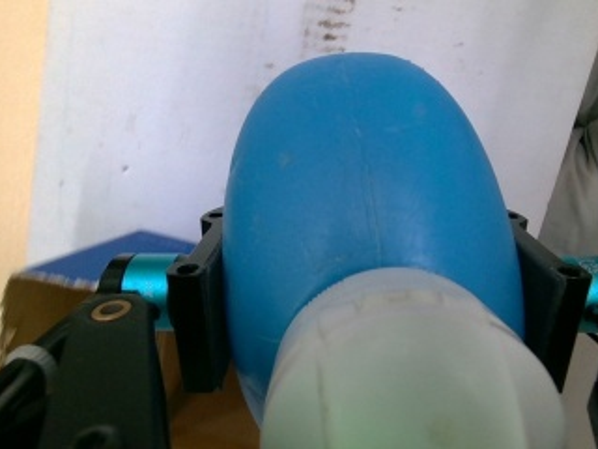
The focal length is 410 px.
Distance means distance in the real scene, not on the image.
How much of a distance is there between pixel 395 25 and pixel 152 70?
0.230 metres

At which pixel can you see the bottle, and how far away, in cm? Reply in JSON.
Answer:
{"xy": [367, 176], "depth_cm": 8.0}

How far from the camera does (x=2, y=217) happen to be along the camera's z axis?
44.7 cm

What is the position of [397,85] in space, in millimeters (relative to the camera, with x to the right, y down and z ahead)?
(22, -31, 90)

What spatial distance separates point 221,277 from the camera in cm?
9.1

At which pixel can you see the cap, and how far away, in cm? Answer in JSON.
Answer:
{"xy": [413, 373], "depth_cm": 5.1}

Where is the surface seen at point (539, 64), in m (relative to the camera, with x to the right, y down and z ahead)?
(0.220, -0.146, 0.356)

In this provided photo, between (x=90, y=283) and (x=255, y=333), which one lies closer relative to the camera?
(x=255, y=333)

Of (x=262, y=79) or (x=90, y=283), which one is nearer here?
(x=90, y=283)

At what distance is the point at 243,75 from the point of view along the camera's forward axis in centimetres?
38.3

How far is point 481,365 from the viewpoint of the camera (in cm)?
5.1

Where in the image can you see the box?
(103,260)

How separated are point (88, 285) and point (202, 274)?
21.6cm

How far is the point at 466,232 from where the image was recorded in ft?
0.262

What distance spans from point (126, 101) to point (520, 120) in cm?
37.4

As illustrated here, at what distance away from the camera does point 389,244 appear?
0.251ft

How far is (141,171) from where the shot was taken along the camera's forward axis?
1.339 ft

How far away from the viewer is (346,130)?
0.278 feet

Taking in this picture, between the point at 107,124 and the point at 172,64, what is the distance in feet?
0.286
